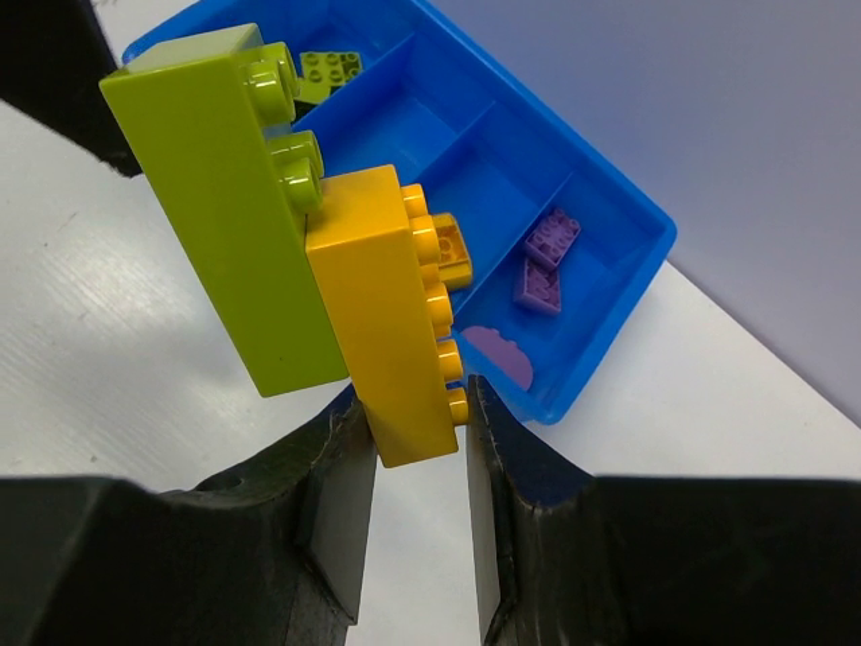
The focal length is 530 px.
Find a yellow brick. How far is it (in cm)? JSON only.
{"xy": [369, 249], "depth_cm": 9.5}
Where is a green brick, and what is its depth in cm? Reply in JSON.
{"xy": [202, 106], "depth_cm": 7.7}
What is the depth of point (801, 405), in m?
0.497
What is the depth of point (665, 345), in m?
0.471
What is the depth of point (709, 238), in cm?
45.8
